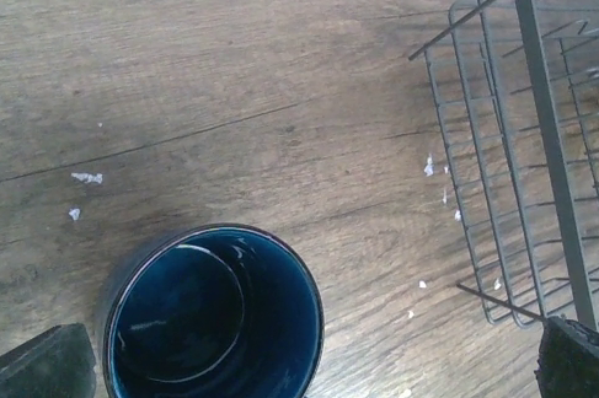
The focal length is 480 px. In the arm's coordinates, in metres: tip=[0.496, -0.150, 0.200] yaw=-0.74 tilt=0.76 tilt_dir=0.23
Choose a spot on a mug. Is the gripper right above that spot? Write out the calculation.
Mug: at (213, 316)
Spot straight below the gripper: (152, 294)
Offset right in the image ≈ 0.033 m
Offset up in the image ≈ -0.012 m
Image right, in the arm's axes = (cos(yaw), sin(yaw)) = (cos(-0.74), sin(-0.74)) = (0.738, -0.674)
Image up, in the arm's axes = (-sin(yaw), cos(yaw)) = (0.674, 0.738)
Move = offset right × image right + offset up × image up = 0.033 × (0.738, -0.674) + (-0.012) × (0.674, 0.738) = (0.016, -0.031) m
Target = tip + move = (0.496, -0.150) + (0.016, -0.031) = (0.512, -0.181) m
Distance to move = √(0.016² + (-0.031)²) = 0.035 m
Lined up (within 0.02 m)? 0.035 ≥ 0.02, so no
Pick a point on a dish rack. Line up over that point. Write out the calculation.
Dish rack: at (513, 101)
Spot straight below the gripper: (152, 294)
Offset right in the image ≈ 0.296 m
Offset up in the image ≈ 0.151 m
Image right, in the arm's axes = (cos(yaw), sin(yaw)) = (cos(-0.74), sin(-0.74)) = (0.738, -0.674)
Image up, in the arm's axes = (-sin(yaw), cos(yaw)) = (0.674, 0.738)
Move = offset right × image right + offset up × image up = 0.296 × (0.738, -0.674) + 0.151 × (0.674, 0.738) = (0.320, -0.088) m
Target = tip + move = (0.496, -0.150) + (0.320, -0.088) = (0.816, -0.238) m
Distance to move = √(0.320² + (-0.088)²) = 0.332 m
Lined up to begin with (within 0.02 m)? 0.332 ≥ 0.02, so no
